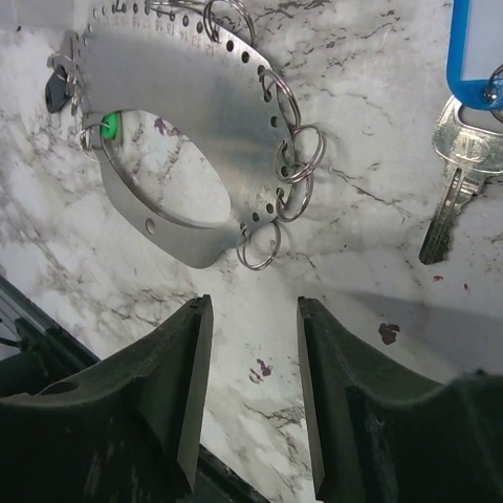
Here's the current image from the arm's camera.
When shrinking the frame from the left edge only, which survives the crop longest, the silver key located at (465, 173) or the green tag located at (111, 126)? the silver key
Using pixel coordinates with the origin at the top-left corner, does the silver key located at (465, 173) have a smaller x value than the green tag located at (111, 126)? no
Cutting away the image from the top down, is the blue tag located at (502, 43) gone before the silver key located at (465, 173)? yes
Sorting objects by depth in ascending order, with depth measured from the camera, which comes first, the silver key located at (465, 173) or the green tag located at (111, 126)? the silver key
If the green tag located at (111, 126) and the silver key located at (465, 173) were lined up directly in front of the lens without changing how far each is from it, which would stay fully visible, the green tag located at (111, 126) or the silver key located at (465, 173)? the silver key
